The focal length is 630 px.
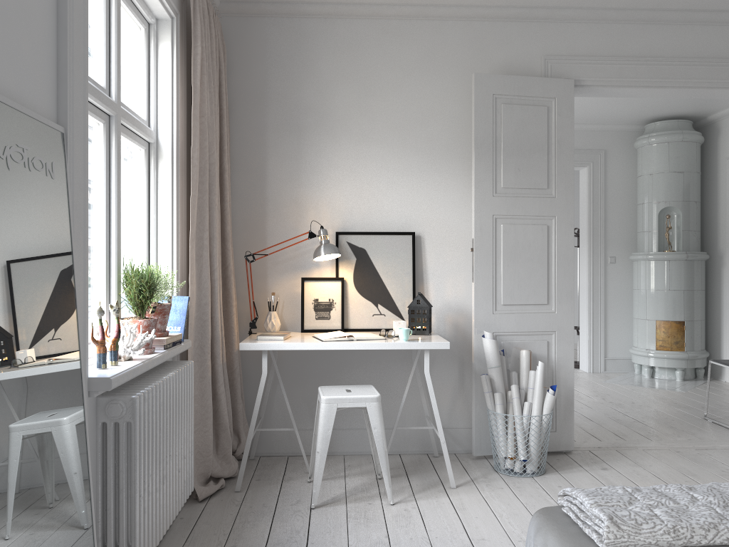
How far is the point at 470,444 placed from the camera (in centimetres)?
399

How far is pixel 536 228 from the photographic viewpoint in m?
3.91

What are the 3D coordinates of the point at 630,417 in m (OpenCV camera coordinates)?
(2.08, 1.15, 4.95)

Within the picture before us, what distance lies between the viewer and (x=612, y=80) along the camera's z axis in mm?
4011

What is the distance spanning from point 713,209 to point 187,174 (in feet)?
19.0

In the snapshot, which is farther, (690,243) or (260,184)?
(690,243)

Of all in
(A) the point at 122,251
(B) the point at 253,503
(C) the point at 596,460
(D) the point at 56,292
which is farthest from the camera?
(C) the point at 596,460

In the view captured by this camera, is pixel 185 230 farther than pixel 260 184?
No

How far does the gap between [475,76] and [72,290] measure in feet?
9.30

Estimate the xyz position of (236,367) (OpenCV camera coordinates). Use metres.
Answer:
(-0.74, 0.55, 3.63)

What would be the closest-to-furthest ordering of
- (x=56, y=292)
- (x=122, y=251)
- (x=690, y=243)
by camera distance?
(x=56, y=292) → (x=122, y=251) → (x=690, y=243)

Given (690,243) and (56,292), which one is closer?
(56,292)

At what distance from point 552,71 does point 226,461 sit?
10.0ft

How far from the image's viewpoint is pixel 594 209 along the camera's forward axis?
280 inches

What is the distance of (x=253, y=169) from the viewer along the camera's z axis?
12.9 ft

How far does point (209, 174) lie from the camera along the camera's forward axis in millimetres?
3240

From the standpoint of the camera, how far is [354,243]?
3.90m

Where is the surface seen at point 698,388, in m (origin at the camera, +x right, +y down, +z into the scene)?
(3.26, 1.14, 6.16)

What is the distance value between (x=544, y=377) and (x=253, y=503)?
75.4 inches

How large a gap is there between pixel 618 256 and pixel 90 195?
6.17 m

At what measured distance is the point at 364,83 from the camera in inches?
156

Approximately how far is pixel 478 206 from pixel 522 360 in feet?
3.17

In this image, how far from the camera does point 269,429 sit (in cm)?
359
